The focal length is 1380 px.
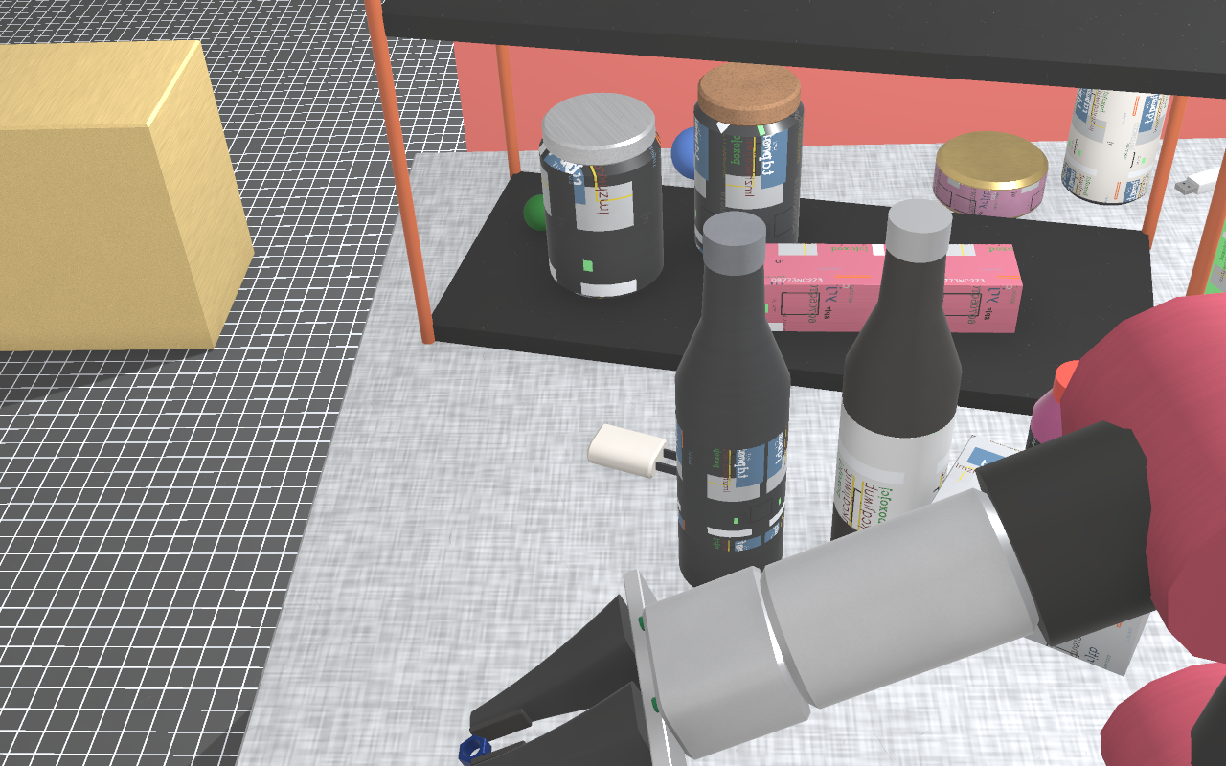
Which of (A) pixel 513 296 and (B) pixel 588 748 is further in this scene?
(A) pixel 513 296

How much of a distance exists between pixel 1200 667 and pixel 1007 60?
0.349 m

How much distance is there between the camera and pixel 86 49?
2019mm

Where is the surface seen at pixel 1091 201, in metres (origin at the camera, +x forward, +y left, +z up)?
(1.071, -0.371, 0.141)

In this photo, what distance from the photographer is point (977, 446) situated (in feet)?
2.507

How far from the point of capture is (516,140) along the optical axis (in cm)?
110.4

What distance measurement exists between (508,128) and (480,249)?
117 millimetres

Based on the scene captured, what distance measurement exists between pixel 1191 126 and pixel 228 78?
1.936 m

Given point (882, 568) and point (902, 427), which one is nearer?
point (882, 568)

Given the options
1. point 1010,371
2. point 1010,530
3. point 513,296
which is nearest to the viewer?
point 1010,530

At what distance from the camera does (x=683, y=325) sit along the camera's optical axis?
0.956m

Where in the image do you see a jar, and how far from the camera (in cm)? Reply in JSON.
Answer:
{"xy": [749, 147], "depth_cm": 93.2}

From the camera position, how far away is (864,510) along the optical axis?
751mm

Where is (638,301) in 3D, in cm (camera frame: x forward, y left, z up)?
(98.0, -1.8, 5.8)

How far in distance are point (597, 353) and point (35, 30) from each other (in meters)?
2.497

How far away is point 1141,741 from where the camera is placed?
0.541m

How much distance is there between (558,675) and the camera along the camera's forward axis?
457 millimetres

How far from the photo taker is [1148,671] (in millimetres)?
730
